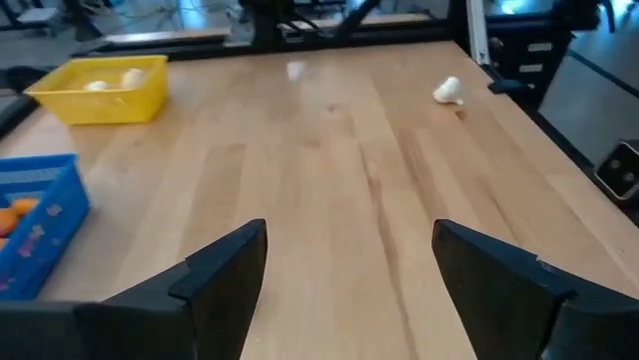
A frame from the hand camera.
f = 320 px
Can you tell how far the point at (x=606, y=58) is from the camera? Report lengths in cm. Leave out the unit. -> 232.5
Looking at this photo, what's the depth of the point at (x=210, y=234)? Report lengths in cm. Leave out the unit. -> 30.8
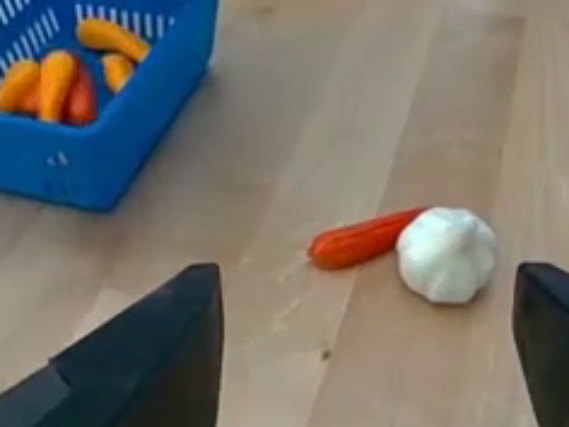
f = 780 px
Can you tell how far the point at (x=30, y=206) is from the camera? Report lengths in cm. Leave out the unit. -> 34.4
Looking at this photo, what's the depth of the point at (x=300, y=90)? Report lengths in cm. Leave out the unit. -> 39.9
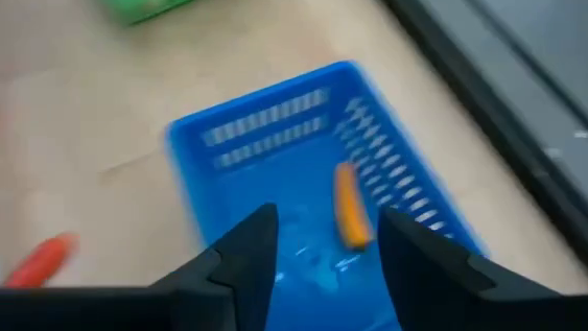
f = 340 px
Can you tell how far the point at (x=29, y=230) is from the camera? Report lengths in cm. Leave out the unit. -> 20.4
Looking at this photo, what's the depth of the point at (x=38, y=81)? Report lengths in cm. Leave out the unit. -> 24.7
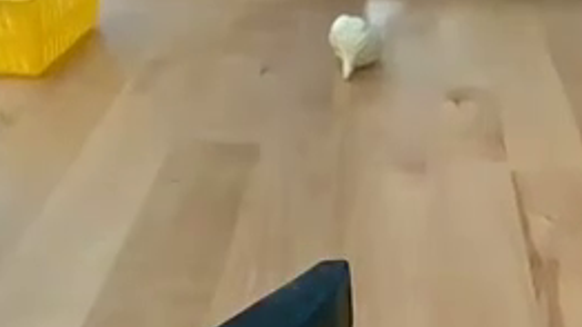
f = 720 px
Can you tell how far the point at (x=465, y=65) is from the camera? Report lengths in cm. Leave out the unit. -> 49.1
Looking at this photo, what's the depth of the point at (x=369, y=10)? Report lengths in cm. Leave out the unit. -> 58.0
